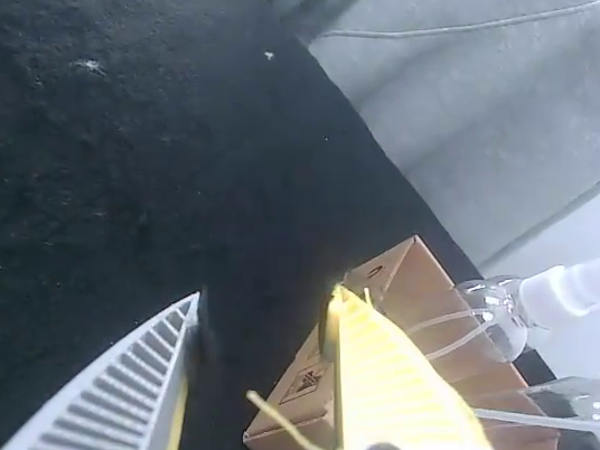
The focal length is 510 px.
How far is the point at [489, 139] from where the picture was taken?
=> 644 mm
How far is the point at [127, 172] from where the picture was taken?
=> 239 mm
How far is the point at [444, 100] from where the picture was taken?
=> 623 mm
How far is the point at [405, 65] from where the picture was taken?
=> 606 mm
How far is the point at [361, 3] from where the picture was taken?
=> 575 mm
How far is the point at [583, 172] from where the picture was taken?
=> 647 mm
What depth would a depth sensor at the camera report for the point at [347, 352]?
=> 110 mm
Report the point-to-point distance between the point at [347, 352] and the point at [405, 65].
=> 551 mm
